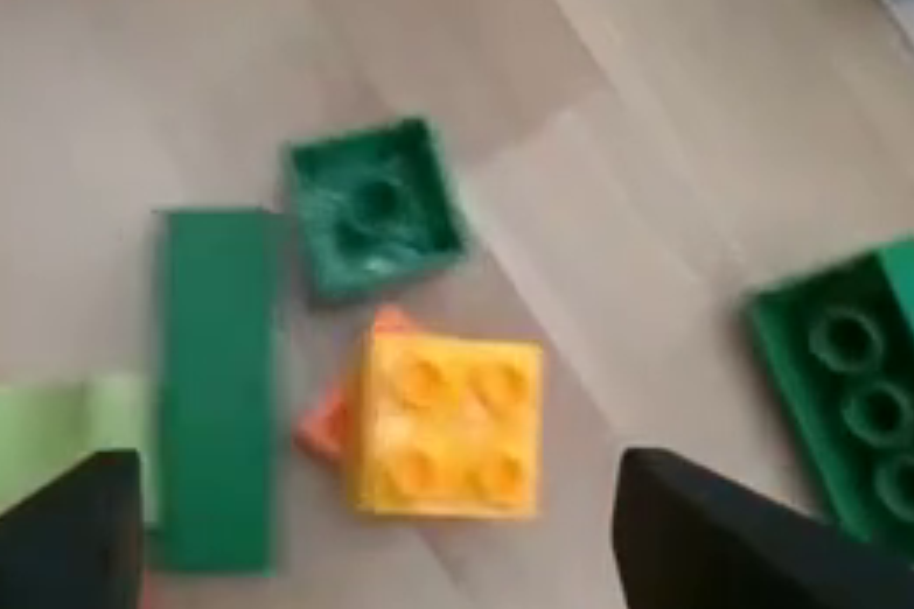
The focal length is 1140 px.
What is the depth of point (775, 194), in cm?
26.0
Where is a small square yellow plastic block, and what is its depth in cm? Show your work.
Pixel: (442, 463)
Edges: (360, 423), (538, 429)
Size in the image = sqrt((538 - 360)**2 + (429 - 423)**2) = 178 px
True size ~ 3.3 cm
Distance from the camera = focal length * true size / size in the image = 1140 * 3.3 / 178 = 21.1 cm
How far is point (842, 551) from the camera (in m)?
0.08
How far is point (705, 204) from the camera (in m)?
0.26
